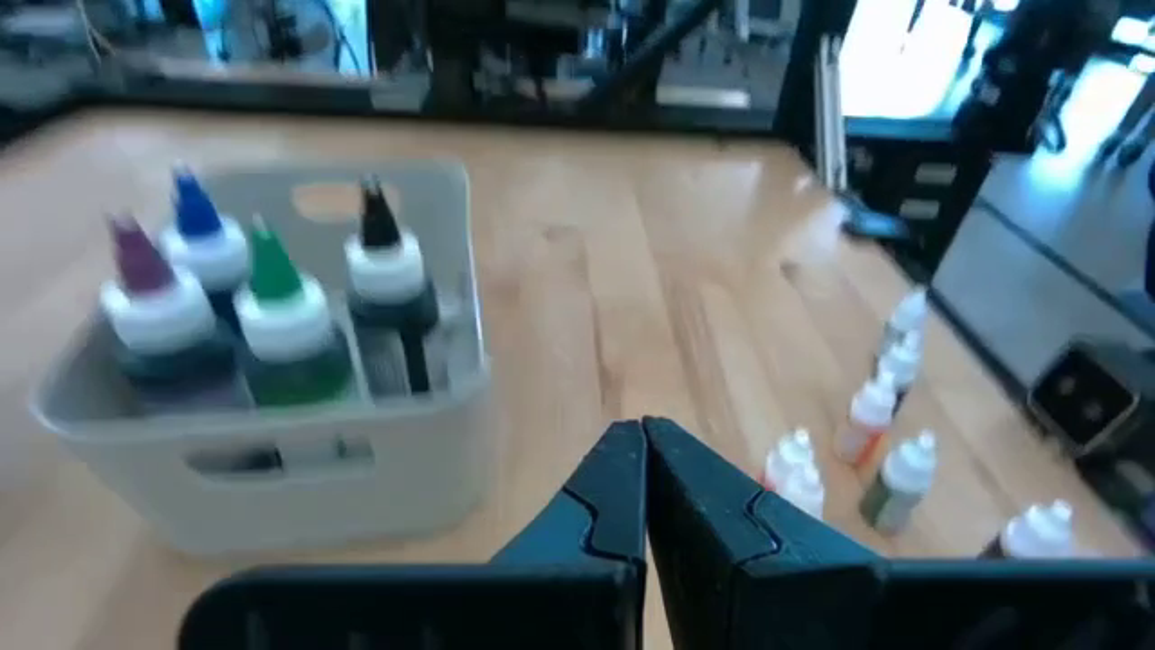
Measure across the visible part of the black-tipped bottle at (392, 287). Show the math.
Real size ≈ 3.1 cm
Edge pixels: (348, 296), (427, 280)
Apparent size = sqrt((427 - 348)^2 + (296 - 280)^2) = 81 px
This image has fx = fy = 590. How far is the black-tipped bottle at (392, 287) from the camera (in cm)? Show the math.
Distance from the camera = focal length * real size / apparent size = 590 * 3.1 / 81 = 22.6 cm
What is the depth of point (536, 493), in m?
0.26
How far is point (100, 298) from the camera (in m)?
0.35
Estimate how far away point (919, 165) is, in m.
0.66
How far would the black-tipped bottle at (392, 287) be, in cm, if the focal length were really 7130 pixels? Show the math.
Distance from the camera = focal length * real size / apparent size = 7130 * 3.1 / 81 = 272.9 cm
